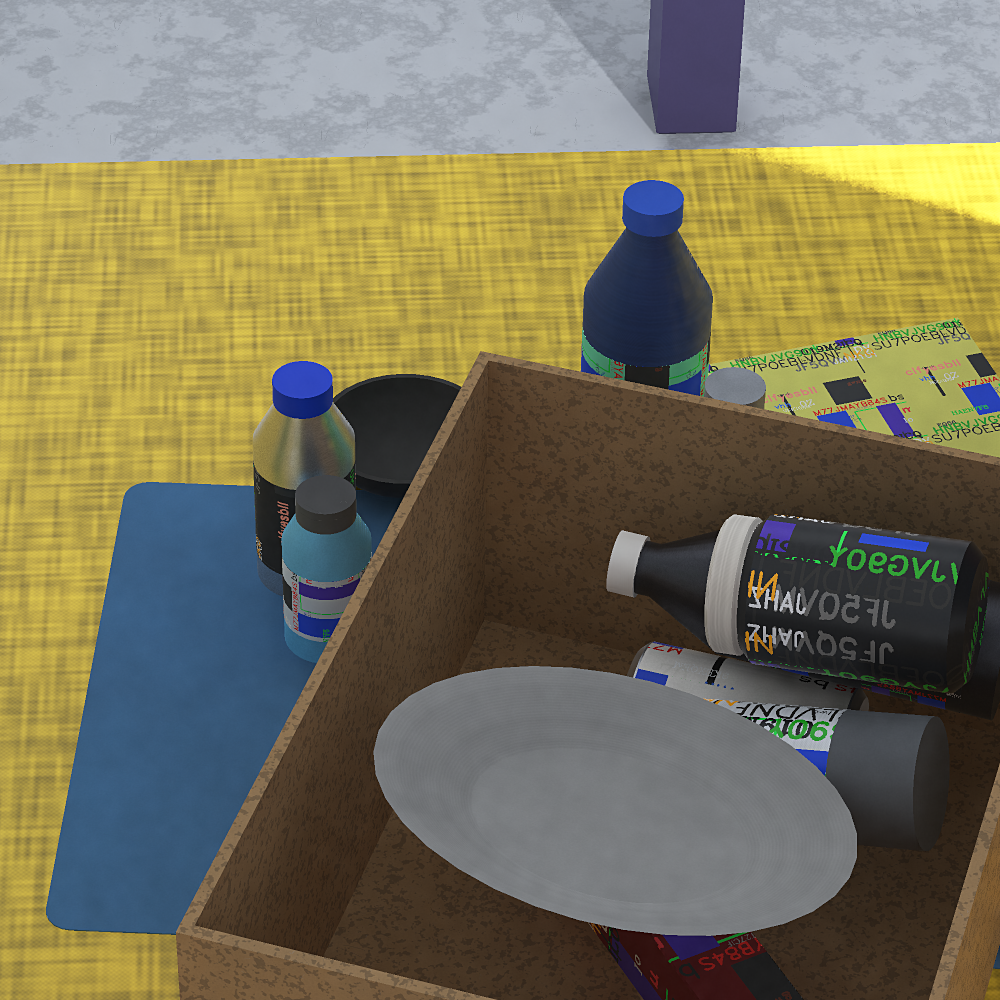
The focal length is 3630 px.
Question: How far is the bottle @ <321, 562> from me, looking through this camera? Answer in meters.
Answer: 1.78

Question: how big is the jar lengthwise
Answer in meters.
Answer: 0.13

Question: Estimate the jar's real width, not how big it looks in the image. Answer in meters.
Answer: 0.07

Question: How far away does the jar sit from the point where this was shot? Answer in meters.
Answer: 1.61

